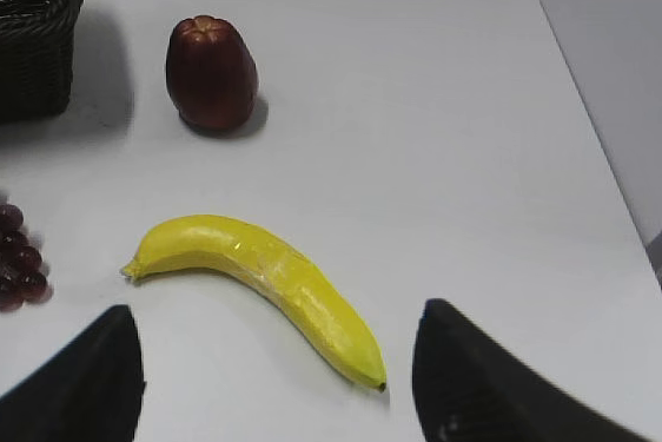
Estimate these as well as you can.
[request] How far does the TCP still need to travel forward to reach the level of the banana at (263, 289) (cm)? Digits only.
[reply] 18.6
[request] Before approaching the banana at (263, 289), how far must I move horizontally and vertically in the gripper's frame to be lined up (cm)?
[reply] 0.8 to the left, 9.3 down
